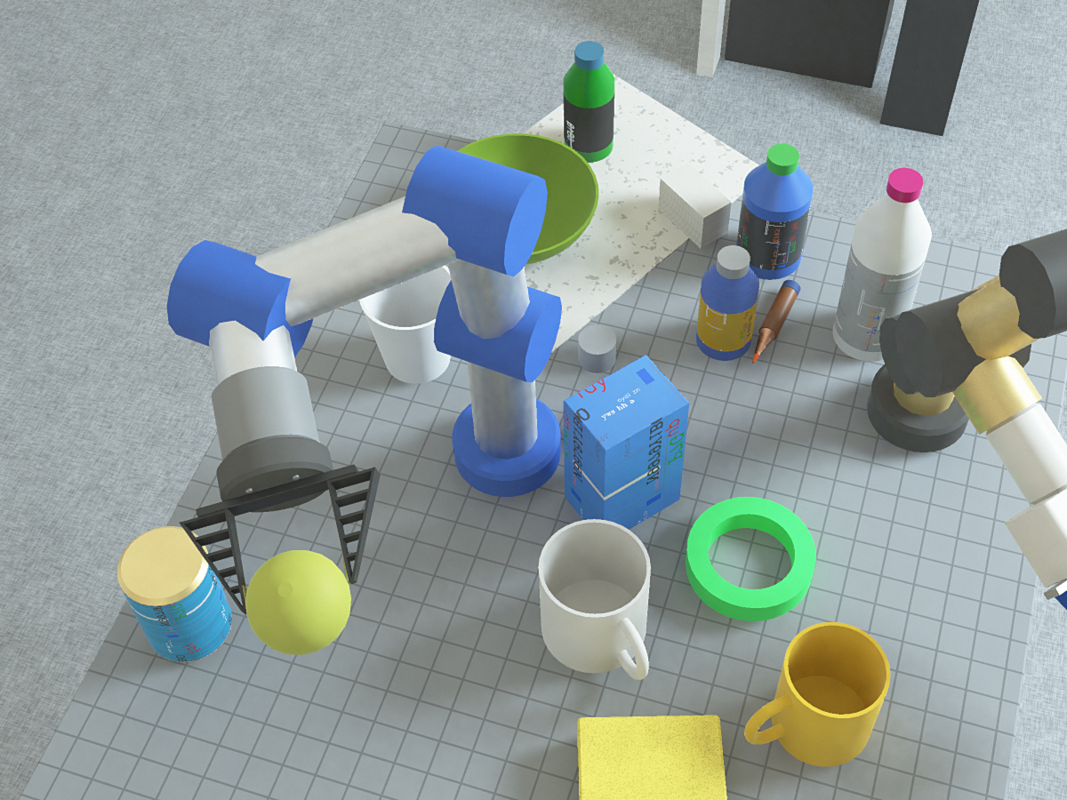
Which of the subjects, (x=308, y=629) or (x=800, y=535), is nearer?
(x=308, y=629)

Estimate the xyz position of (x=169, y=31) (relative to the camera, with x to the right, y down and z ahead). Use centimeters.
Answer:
(-76.2, -77.1, 311.8)

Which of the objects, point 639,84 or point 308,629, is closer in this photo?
point 308,629

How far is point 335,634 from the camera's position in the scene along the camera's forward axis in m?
1.00

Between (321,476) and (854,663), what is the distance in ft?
1.54

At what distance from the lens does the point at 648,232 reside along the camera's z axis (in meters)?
1.55

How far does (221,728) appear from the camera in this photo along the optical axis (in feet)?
4.07

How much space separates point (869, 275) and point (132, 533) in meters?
1.45

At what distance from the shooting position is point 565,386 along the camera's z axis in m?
1.44

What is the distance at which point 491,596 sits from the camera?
4.290ft

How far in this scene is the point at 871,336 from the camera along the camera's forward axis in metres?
1.42

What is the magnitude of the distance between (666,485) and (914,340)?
268 millimetres

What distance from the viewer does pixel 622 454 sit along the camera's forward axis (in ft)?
4.05

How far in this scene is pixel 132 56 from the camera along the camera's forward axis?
3076 millimetres

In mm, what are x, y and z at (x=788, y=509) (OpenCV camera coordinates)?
(226, 97, 1323)

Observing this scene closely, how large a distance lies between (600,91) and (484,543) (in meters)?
0.50

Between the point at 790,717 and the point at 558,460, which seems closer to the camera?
the point at 790,717
